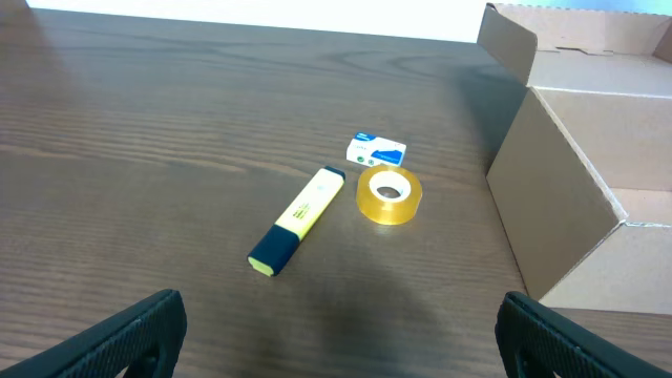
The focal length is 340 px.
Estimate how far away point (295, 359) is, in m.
0.210
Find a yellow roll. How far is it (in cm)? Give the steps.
Location: (385, 210)
Edges: (357, 191), (420, 199)
Span in pixels = sqrt((420 - 357)^2 + (199 - 191)^2) = 64 px
True span: about 5.4 cm
Depth = focal length * true span / span in pixels = 340 * 5.4 / 64 = 28.7 cm
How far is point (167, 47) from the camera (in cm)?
49.0
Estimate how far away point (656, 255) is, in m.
0.188
